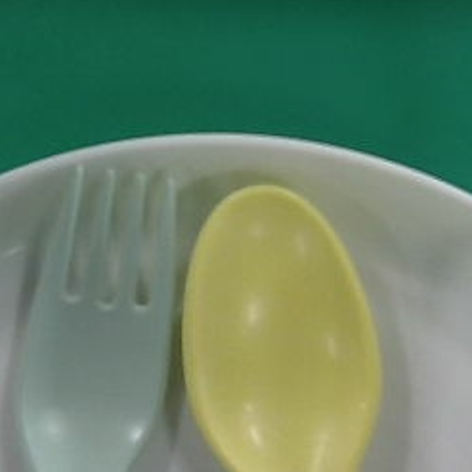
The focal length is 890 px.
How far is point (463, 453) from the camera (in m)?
0.160
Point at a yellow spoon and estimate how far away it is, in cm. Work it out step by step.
Location: (279, 333)
Edge pixels: (192, 407), (377, 407)
Span in pixels = 377 - 192 = 185 px
Actual span: about 3.2 cm
Distance = focal length * actual span / span in pixels = 890 * 3.2 / 185 = 15.4 cm
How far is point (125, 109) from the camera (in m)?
0.171
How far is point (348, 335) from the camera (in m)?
0.153
